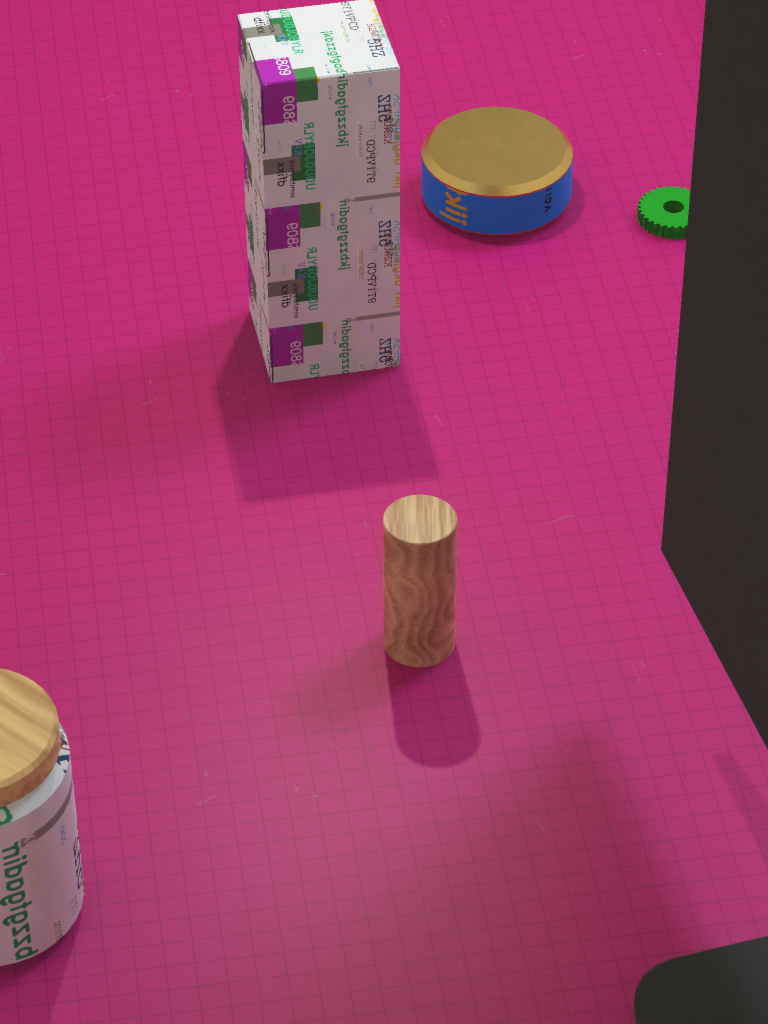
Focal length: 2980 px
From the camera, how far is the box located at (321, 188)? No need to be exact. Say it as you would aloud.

one hundred forty-nine centimetres

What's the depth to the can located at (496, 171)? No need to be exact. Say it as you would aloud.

one hundred sixty-five centimetres

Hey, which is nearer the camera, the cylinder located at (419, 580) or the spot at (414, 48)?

the cylinder located at (419, 580)

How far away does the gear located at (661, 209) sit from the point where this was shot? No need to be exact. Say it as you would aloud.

one hundred sixty-seven centimetres

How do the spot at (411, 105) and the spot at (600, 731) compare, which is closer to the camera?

the spot at (600, 731)

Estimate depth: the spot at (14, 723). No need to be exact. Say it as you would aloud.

one hundred twenty-three centimetres

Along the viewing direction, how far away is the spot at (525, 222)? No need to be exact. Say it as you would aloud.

one hundred sixty-five centimetres

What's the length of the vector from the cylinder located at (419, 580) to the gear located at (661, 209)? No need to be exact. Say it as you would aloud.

thirty-eight centimetres

